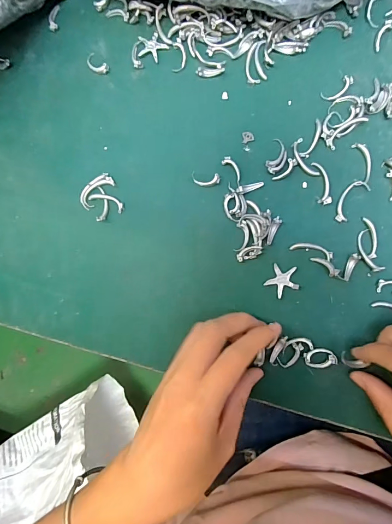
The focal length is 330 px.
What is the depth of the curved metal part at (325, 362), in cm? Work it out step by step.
Opposite edges: (304, 362), (336, 356)
Real size ≈ 2.3 cm
Size in pixels = √((336 - 304)² + (362 - 356)²) = 33 px
Depth = focal length · real size / size in pixels = 330 · 2.3 / 33 = 23.0 cm
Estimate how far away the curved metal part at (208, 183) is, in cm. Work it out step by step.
Opposite edges: (192, 181), (220, 180)
Real size ≈ 2.1 cm
Size in pixels = √((220 - 192)² + (181 - 180)²) = 28 px
Depth = focal length · real size / size in pixels = 330 · 2.1 / 28 = 24.8 cm
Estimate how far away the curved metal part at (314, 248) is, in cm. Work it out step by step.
Opposite edges: (290, 246), (332, 257)
Real size ≈ 3.2 cm
Size in pixels = √((332 - 290)² + (257 - 246)²) = 43 px
Depth = focal length · real size / size in pixels = 330 · 3.2 / 43 = 24.6 cm
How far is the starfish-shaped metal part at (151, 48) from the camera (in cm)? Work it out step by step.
Opposite edges: (137, 56), (169, 46)
Real size ≈ 2.6 cm
Size in pixels = √((169 - 137)² + (56 - 46)²) = 34 px
Depth = focal length · real size / size in pixels = 330 · 2.6 / 34 = 25.2 cm
